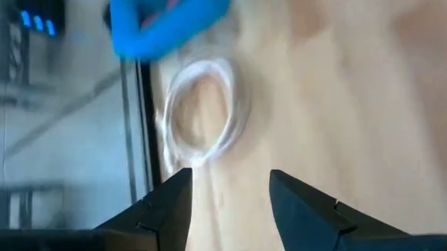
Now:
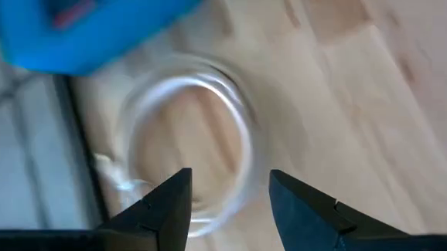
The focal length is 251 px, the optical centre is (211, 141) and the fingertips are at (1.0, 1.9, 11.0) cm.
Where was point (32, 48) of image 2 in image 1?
[127, 42]
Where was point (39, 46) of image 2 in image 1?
[131, 41]
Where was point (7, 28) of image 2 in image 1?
[114, 29]
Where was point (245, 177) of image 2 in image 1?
[231, 128]
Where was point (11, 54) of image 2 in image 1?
[115, 46]
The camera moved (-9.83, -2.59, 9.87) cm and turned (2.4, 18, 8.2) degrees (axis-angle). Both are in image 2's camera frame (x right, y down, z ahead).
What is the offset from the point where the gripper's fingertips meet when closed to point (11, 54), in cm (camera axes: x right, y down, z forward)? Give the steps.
Match in image 1: (115, 46)
Lens distortion: small
Without the rotation = (115, 46) rotated by (-2.4, -18, -8.2) degrees = (-5, 63)
Shift in x = -5 - 11 = -16 px
Pixels from centre = -5 - 211 = -216 px
Depth = (focal length × move right - pixels from centre × move ahead) / shift = (251 × (-9.83) - (-216) × 9.87) / (-16) = (-2467.33 - (-2131.92)) / (-16) = -335.41 / (-16) = 21.0 cm
Right of the camera ≈ -16.9 cm
Down from the camera ≈ -7.4 cm
Offset = (right, down, depth) - fingertips = (-16.9, -7.4, 21.0) - (1.0, 1.9, 11.0) = (-17.9, -9.3, 10.0) cm
Would the fingertips close on that exact spot? no
